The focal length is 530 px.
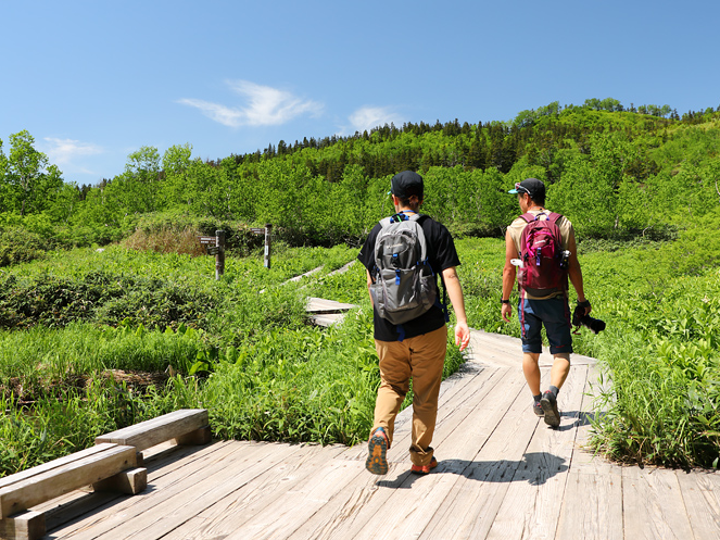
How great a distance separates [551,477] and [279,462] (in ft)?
5.97

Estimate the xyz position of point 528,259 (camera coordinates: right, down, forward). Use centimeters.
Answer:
(128, -9, 407)

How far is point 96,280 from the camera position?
9513 millimetres

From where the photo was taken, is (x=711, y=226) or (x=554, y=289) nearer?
(x=554, y=289)

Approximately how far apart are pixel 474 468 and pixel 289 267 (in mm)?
16809

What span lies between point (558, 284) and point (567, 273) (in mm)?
113

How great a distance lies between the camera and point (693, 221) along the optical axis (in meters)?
13.8

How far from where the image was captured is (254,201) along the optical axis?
126 ft

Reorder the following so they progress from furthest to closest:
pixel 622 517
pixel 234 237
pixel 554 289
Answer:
pixel 234 237
pixel 554 289
pixel 622 517

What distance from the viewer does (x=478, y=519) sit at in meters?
2.80

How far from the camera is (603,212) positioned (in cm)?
3675

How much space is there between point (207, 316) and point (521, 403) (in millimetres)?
5141

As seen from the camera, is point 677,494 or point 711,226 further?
point 711,226

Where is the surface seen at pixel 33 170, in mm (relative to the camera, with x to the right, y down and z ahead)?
(-22446, -6885, 36416)

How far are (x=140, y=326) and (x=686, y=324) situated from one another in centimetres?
689

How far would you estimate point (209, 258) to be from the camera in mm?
21441

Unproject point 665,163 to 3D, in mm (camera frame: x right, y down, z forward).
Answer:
(43533, -15237, 75570)

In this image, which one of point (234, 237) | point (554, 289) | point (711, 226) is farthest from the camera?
point (234, 237)

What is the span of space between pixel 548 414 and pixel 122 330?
232 inches

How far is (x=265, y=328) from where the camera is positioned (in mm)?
8124

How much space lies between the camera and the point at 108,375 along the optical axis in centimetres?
594

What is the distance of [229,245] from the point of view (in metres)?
27.6
